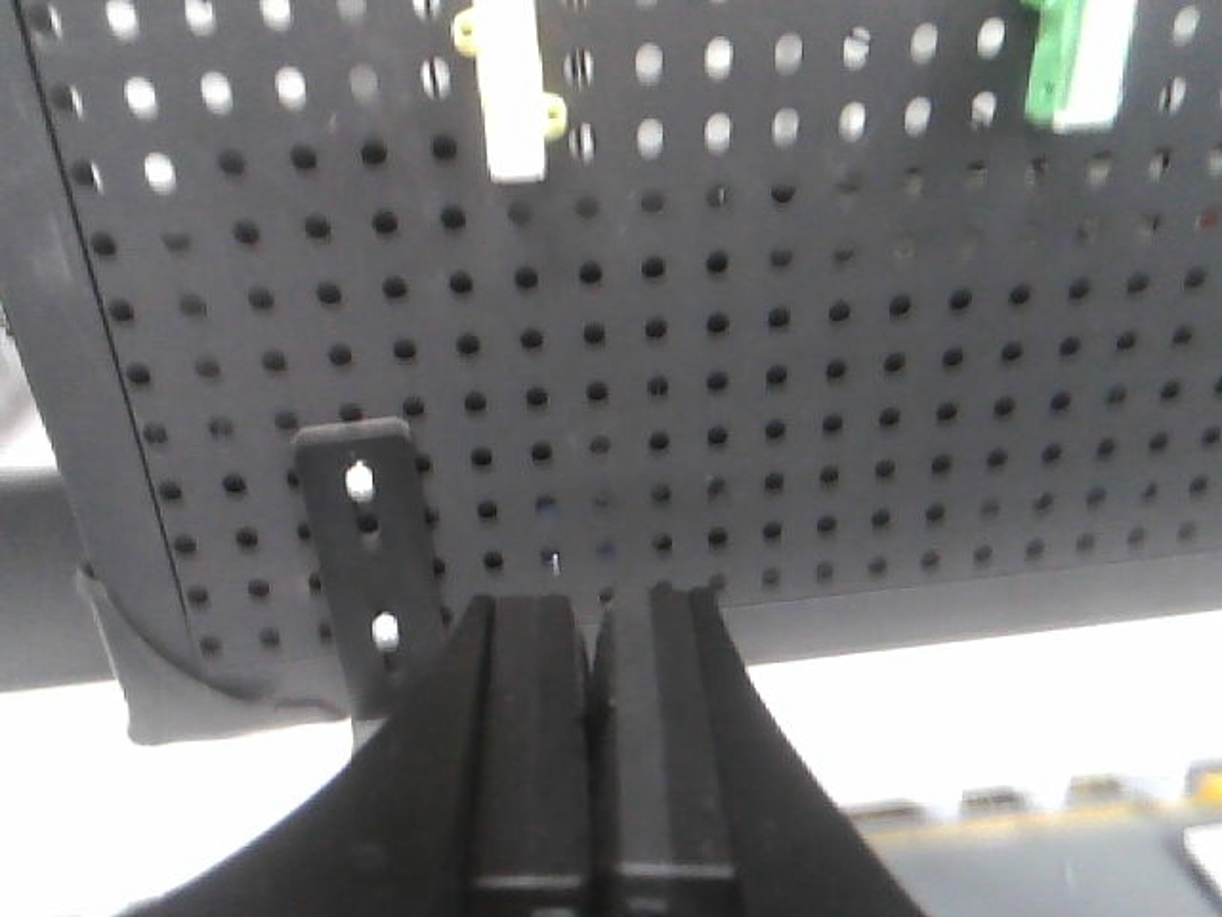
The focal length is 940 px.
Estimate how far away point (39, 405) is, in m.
0.23
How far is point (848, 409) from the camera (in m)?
0.26
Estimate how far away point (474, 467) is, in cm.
24.9
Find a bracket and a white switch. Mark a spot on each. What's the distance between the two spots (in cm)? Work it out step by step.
Bracket: pixel (373, 554), depth ≈ 25.3 cm
White switch: pixel (512, 98), depth ≈ 19.8 cm
Difference across the image ≈ 11.2 cm
Depth difference = 25.3 − 19.8 = 5.5 cm
Straight-line distance = √(difference across the image² + depth difference²) = √(11.2² + 5.5²) = 12.5 cm
